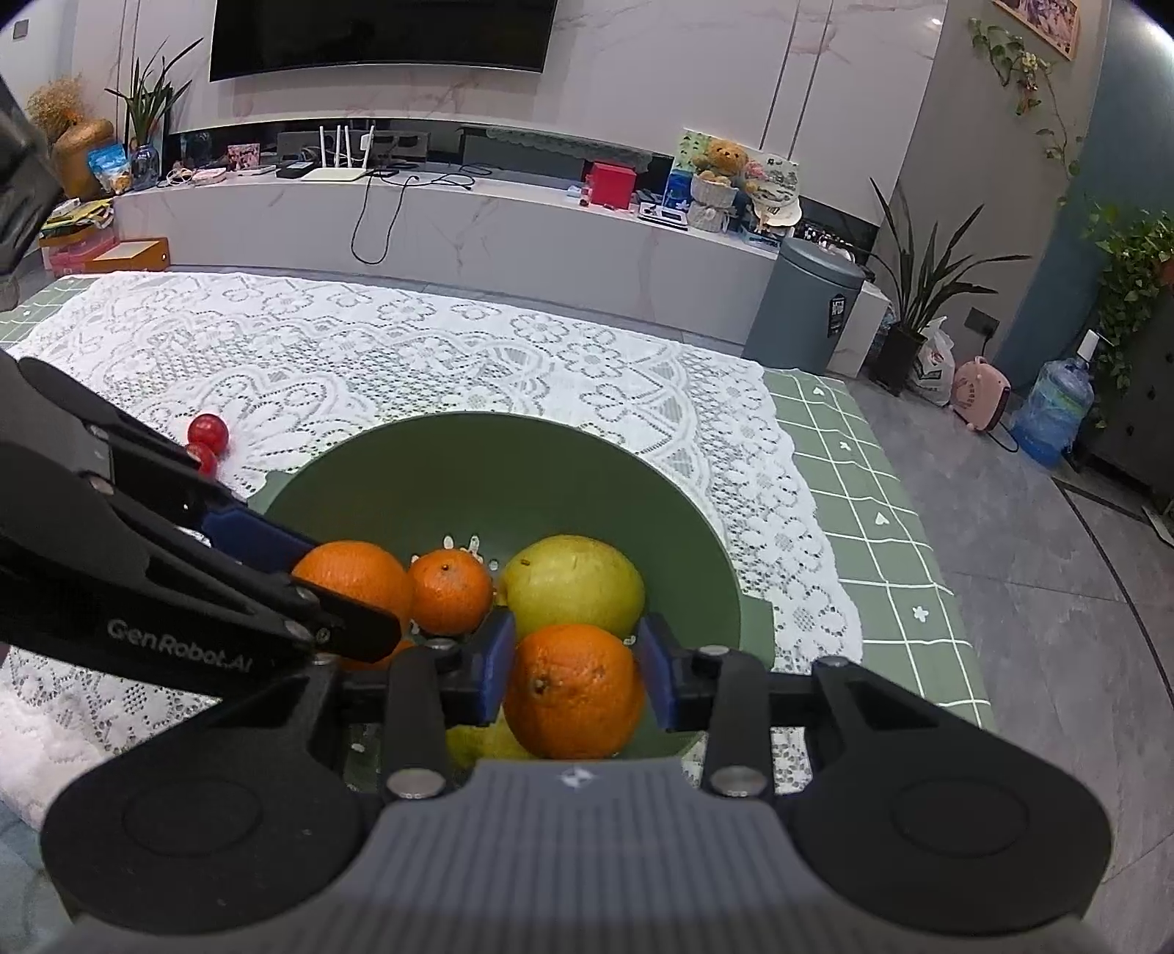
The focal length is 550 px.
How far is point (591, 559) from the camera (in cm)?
24.2
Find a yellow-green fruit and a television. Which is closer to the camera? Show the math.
Yellow-green fruit: pixel (564, 577), depth ≈ 23.3 cm
Television: pixel (475, 41), depth ≈ 117.3 cm
Comparison: 23.3 < 117.3
Closer: yellow-green fruit
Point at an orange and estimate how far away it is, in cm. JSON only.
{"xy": [577, 690], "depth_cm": 12.8}
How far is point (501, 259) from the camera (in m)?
1.49
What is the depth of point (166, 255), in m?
1.43
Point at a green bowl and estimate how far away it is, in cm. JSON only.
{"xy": [503, 478], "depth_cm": 28.2}
